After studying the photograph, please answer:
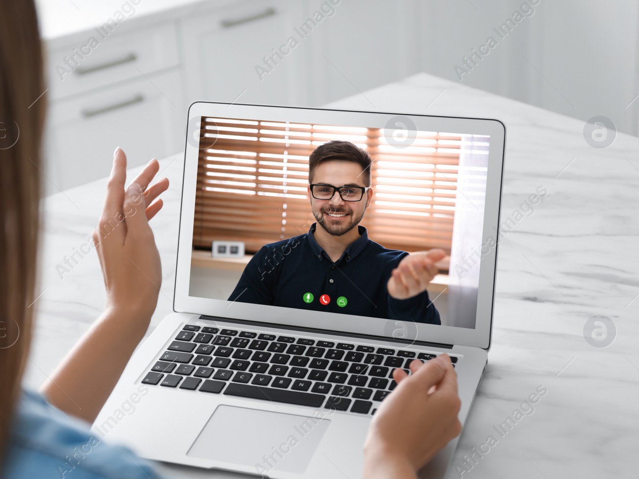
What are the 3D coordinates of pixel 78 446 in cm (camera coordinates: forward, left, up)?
(40, 14, -12)

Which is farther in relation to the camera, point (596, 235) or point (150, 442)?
point (596, 235)

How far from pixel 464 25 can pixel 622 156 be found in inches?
80.4

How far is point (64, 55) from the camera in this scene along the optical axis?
95.0 inches

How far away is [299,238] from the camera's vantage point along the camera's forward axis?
91 cm

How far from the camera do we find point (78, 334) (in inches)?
38.0

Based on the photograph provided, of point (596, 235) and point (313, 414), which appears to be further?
point (596, 235)

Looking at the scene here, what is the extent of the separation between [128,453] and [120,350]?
367 millimetres

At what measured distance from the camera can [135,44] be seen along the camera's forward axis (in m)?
2.53

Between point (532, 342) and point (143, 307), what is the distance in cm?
51

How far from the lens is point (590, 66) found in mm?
3275

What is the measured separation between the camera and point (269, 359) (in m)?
0.84

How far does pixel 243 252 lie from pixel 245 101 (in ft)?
7.26

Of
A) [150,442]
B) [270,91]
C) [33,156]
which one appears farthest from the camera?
[270,91]

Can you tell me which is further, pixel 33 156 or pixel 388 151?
pixel 388 151

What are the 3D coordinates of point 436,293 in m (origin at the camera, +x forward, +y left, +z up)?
(0.87, -0.15, -0.07)

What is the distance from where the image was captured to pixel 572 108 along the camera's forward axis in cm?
346

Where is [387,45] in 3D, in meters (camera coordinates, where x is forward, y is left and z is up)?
(3.14, -0.31, 0.88)

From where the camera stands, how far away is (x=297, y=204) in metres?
0.92

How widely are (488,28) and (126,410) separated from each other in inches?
120

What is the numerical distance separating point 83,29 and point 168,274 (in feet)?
5.20

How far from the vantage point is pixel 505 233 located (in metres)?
1.20

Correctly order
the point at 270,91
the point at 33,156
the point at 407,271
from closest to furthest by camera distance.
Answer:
the point at 33,156, the point at 407,271, the point at 270,91
